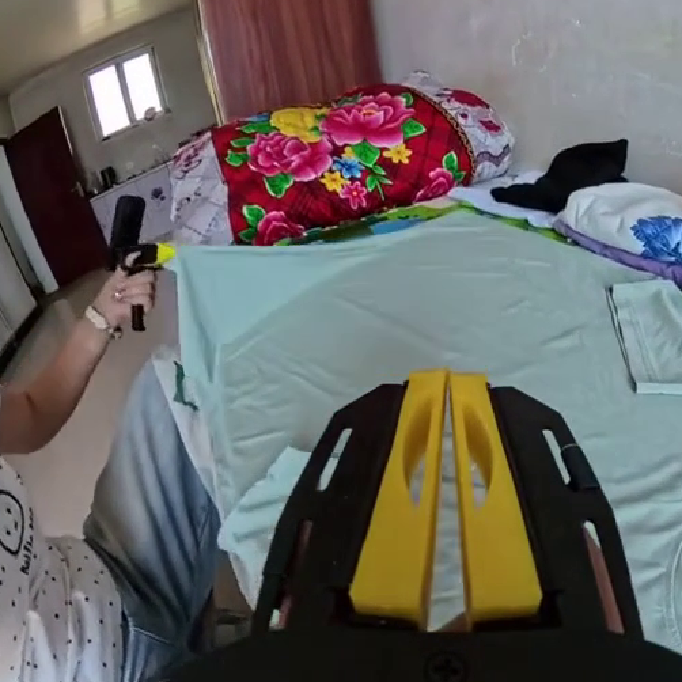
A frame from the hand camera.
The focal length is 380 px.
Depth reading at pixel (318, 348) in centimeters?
around 64.9 cm
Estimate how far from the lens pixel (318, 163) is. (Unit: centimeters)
around 118.6 cm
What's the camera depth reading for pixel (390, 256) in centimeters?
around 87.5 cm
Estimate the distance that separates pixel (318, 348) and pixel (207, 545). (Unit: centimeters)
around 48.5 cm
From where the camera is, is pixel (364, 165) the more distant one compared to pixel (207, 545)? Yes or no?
yes
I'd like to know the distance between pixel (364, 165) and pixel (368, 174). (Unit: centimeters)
around 4.2 cm
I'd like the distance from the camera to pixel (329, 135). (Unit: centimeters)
around 126.5 cm
